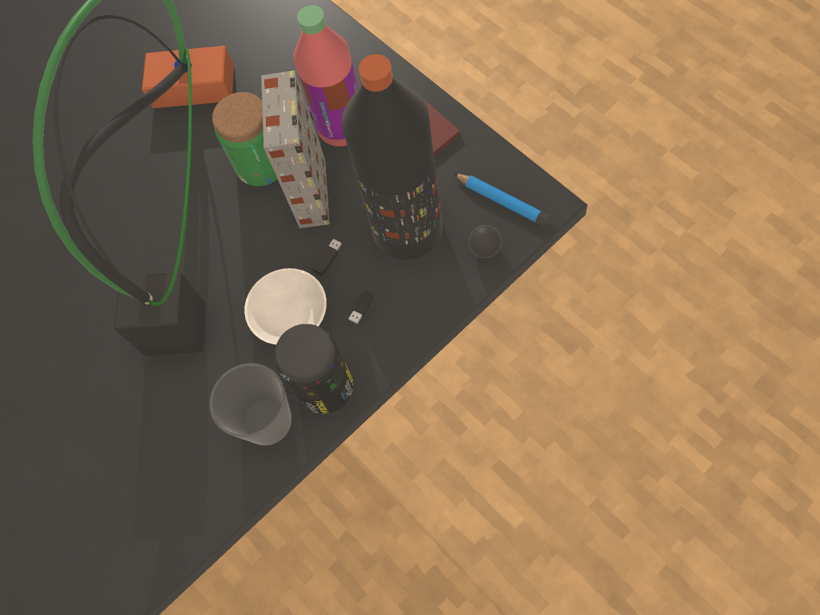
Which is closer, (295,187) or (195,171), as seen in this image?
(295,187)

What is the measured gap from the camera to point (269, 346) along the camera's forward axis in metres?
1.020

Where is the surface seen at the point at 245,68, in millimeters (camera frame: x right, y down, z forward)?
(-230, -334, 1187)

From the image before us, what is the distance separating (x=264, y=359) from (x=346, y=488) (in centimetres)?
66.0

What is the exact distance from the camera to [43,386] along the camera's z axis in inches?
40.43

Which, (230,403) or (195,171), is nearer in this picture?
(230,403)

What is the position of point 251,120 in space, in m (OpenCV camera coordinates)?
(-0.188, -0.223, 1.011)

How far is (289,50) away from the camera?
1192 millimetres

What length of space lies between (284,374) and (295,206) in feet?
0.808

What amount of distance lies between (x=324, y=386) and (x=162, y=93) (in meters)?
0.422

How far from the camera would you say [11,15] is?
1.267 m

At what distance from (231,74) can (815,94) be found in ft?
4.342

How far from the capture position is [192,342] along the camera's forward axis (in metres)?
0.993

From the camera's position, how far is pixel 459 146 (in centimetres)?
110.4

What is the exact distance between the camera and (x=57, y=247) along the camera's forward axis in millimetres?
1102

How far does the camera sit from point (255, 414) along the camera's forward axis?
3.227ft

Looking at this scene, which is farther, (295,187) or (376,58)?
(295,187)
